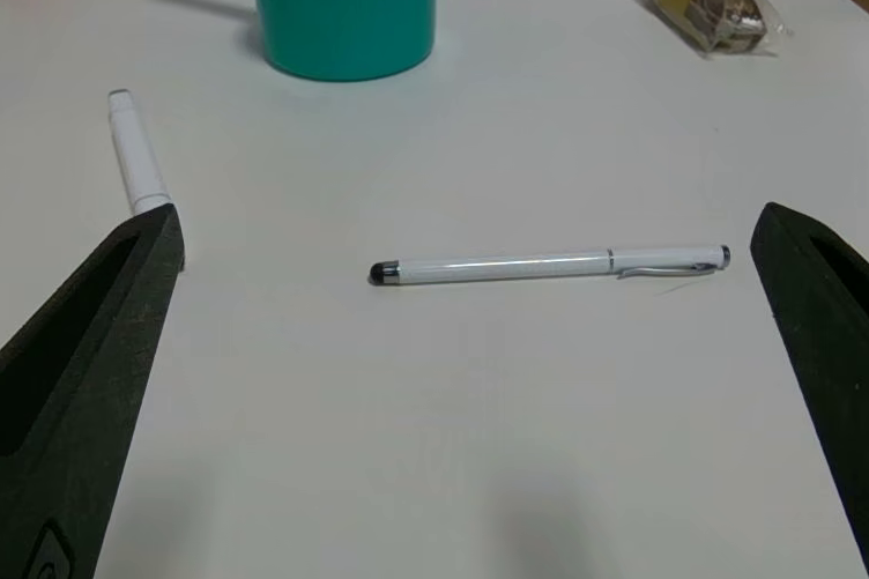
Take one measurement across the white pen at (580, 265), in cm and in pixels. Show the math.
True size ≈ 14.6 cm
Edge pixels: (369, 276), (730, 258)
Apparent size = √((730 - 369)² + (276 - 258)²) = 361 px
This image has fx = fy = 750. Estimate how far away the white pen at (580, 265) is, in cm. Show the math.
Depth = focal length × true size / apparent size = 750 × 14.6 / 361 = 30.3 cm
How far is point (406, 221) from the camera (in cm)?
33.8
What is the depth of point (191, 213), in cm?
34.6
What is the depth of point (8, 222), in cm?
34.5
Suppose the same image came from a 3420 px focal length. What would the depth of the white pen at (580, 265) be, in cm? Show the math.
Depth = focal length × true size / apparent size = 3420 × 14.6 / 361 = 138.3 cm
